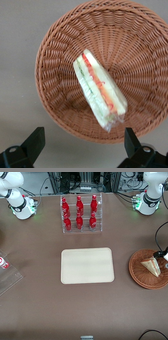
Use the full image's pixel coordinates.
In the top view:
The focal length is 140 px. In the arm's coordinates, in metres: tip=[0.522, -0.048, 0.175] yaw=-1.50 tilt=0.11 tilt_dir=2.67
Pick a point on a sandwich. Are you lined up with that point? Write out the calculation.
Sandwich: at (99, 92)
Going straight down, the gripper lands at: (90, 105)
Error right in the image ≈ 0.015 m
Error up in the image ≈ 0.022 m
Image right, in the arm's axes = (cos(yaw), sin(yaw)) = (cos(-1.50), sin(-1.50)) = (0.071, -0.997)
Image up, in the arm's axes = (-sin(yaw), cos(yaw)) = (0.997, 0.071)
Move = error right × image right + error up × image up = 0.015 × (0.071, -0.997) + 0.022 × (0.997, 0.071) = (0.023, -0.013) m
New position = tip + move = (0.522, -0.048) + (0.023, -0.013) = (0.545, -0.061) m
Length of the move = √(0.023² + (-0.013)²) = 0.026 m
Lined up (within 0.02 m)? 0.026 ≥ 0.02, so no
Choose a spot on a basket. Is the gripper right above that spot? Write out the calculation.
Basket: at (150, 52)
Going straight down, the gripper lands at: (90, 105)
Error right in the image ≈ 0.123 m
Error up in the image ≈ 0.085 m
Image right, in the arm's axes = (cos(yaw), sin(yaw)) = (cos(-1.50), sin(-1.50)) = (0.071, -0.997)
Image up, in the arm's axes = (-sin(yaw), cos(yaw)) = (0.997, 0.071)
Move = error right × image right + error up × image up = 0.123 × (0.071, -0.997) + 0.085 × (0.997, 0.071) = (0.093, -0.117) m
New position = tip + move = (0.522, -0.048) + (0.093, -0.117) = (0.615, -0.165) m
Length of the move = √(0.093² + (-0.117)²) = 0.149 m
Lined up (within 0.02 m)? 0.149 ≥ 0.02, so no
